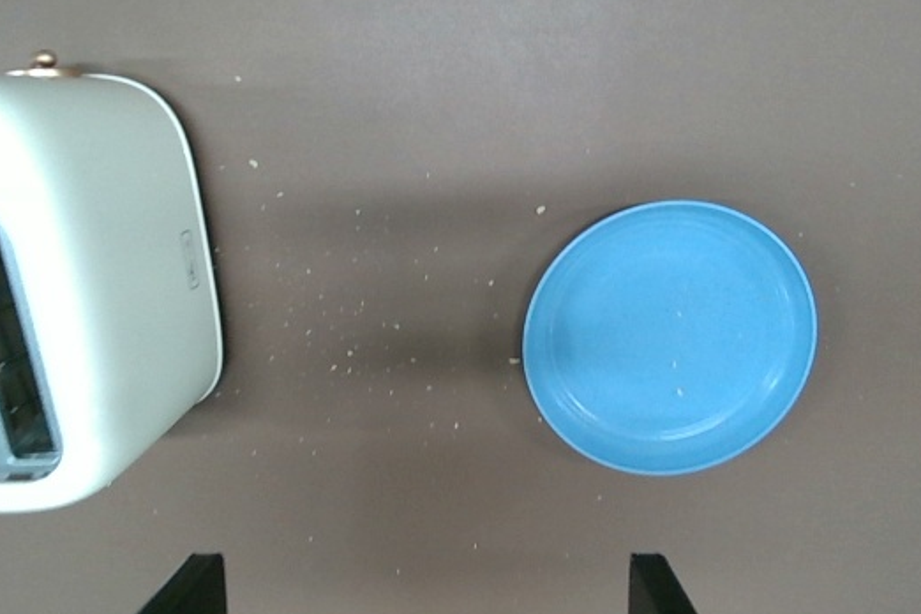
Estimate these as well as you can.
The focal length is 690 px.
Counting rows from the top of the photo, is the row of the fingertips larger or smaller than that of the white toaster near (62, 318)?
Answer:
larger
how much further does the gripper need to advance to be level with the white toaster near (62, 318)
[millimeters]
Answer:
168
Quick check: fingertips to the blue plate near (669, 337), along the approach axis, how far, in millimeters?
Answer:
320
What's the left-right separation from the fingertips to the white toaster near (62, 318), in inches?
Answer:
left 7.4
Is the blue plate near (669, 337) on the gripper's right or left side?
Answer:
right
